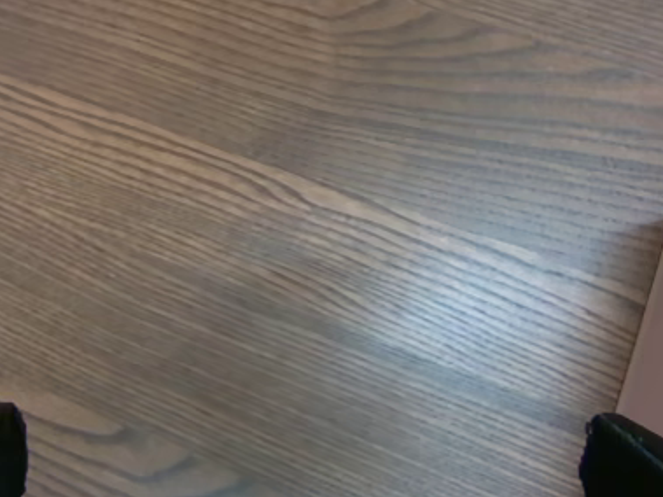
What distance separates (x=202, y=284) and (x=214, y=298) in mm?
11

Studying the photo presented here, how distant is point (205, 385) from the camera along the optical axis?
1.004ft

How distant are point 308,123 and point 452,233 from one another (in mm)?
103

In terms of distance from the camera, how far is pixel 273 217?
319 mm

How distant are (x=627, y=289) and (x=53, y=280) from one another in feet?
1.036

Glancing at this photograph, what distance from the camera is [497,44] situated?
331 mm

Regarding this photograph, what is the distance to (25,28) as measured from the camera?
0.343 metres

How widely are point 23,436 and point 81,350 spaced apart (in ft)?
0.766

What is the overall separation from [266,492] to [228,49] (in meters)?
0.251

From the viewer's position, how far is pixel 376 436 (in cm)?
30.0

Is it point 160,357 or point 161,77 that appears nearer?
point 160,357

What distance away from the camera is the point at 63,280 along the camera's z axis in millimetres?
317

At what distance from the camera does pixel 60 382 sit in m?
0.309

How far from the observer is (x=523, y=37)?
33.1 centimetres

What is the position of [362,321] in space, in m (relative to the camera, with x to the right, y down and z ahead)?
(0.017, 0.039, 0.309)

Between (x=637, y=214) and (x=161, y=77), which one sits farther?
(x=161, y=77)

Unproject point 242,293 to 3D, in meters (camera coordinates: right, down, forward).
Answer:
(-0.049, 0.024, 0.313)

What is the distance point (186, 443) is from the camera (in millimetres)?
302

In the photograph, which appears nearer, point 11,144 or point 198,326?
point 198,326

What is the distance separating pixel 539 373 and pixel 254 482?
159 millimetres

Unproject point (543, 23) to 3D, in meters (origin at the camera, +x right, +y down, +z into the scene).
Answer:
(0.124, -0.132, 0.333)
